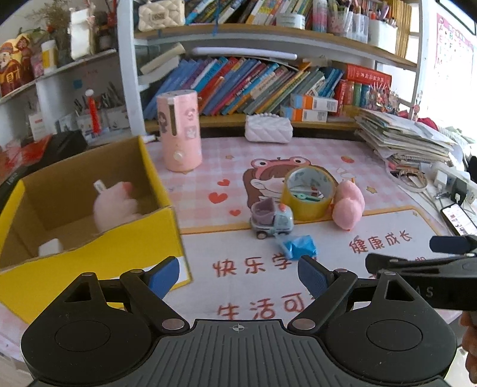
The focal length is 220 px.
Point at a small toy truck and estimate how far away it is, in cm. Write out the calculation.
Location: (270, 218)
Endpoints: (250, 221), (292, 213)
Size in the image = √((292 - 250)² + (221 - 213)²) = 43 px
Actual size ≈ 5.8 cm
Distance from the camera = focal length · actual size / size in the image = 220 · 5.8 / 43 = 29.7 cm
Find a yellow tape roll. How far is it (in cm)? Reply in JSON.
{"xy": [300, 179], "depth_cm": 37.1}
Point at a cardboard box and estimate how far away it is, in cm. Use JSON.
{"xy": [50, 204], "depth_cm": 27.8}
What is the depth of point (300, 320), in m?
0.062
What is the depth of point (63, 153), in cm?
49.3
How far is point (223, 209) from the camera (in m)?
0.354
